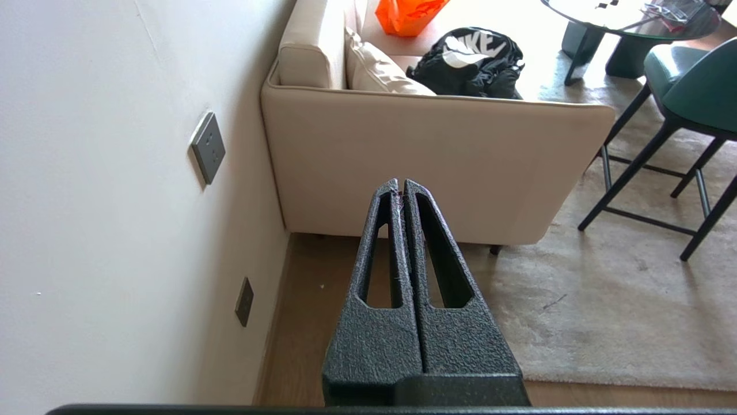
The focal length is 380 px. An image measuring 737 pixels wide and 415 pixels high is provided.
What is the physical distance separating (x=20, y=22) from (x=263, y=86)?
2.001 ft

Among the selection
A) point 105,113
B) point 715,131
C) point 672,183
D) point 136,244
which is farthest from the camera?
point 672,183

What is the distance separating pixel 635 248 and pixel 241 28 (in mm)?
1541

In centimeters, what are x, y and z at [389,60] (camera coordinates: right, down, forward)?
(6.6, -45.4, 111.5)

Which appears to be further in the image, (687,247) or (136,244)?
(687,247)

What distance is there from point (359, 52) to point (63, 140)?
35.59 inches

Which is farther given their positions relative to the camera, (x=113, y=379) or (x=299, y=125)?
(x=299, y=125)

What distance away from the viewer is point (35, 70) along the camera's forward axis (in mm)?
280

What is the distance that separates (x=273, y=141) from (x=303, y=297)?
55.2cm

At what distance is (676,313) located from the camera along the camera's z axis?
1.27 m

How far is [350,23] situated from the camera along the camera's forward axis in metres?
1.23

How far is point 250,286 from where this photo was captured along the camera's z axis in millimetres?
879

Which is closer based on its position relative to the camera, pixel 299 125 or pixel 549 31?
pixel 299 125

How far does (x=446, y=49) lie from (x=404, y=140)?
1.828 ft

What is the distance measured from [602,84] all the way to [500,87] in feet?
4.98

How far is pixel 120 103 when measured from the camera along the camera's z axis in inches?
14.87

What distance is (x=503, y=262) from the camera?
1.37 metres

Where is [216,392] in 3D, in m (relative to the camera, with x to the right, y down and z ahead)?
(-0.279, 0.330, 0.694)

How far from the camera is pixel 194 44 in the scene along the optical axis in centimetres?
53.0

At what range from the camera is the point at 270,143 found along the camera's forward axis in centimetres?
95.2

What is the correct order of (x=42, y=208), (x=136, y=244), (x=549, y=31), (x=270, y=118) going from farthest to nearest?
(x=549, y=31) > (x=270, y=118) > (x=136, y=244) > (x=42, y=208)

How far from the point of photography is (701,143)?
1.88 metres

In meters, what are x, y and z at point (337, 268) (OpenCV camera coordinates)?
(-0.104, 0.190, 1.327)
